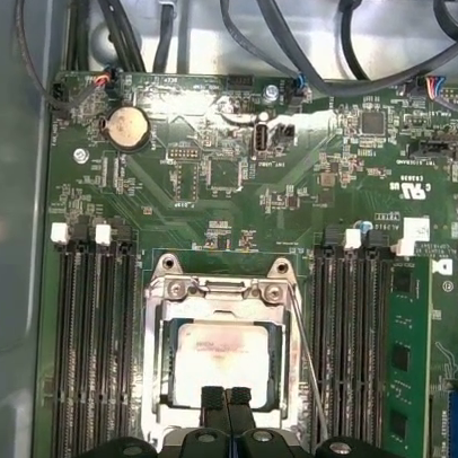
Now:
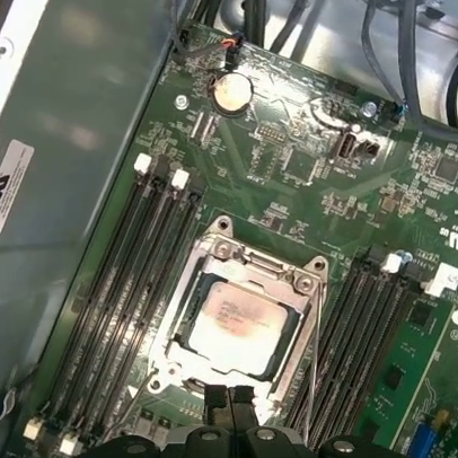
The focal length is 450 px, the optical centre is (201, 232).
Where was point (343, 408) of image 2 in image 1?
[364, 407]
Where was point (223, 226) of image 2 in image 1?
[169, 264]
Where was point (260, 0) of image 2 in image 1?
[124, 28]
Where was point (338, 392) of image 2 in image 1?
[352, 391]
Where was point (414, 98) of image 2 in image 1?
[307, 66]
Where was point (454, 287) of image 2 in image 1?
[426, 238]
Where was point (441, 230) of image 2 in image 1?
[391, 186]
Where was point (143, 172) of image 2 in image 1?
[64, 240]
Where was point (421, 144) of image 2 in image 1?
[336, 108]
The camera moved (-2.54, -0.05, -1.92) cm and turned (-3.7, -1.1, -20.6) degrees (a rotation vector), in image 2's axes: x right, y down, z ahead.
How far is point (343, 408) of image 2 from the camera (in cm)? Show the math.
Match in image 1: (364, 407)
Lens distortion: small
Without the rotation = (364, 407) rotated by (3.7, 1.1, 20.6) degrees = (304, 422)
Parallax in x = 304 − 343 = -39 px
Pixels from centre = 304 − 201 = 103 px
Depth = (focal length × move right − pixels from centre × move ahead) ÷ parallax = (450 × (-2.54) − 103 × (-1.92)) ÷ (-39) = (-1143 − (-197.76)) ÷ (-39) = -945.24 ÷ (-39) = 24.2 cm
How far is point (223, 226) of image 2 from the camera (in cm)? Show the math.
Match in image 1: (169, 264)
Lens distortion: small
Without the rotation = (169, 264) rotated by (3.7, 1.1, 20.6) degrees = (174, 224)
Parallax in x = 174 − 223 = -49 px
Pixels from centre = 174 − 201 = -27 px
Depth = (focal length × move right − pixels from centre × move ahead) ÷ parallax = (450 × (-2.54) − (-27) × (-1.92)) ÷ (-49) = (-1143 − 51.84) ÷ (-49) = -1194.84 ÷ (-49) = 24.4 cm
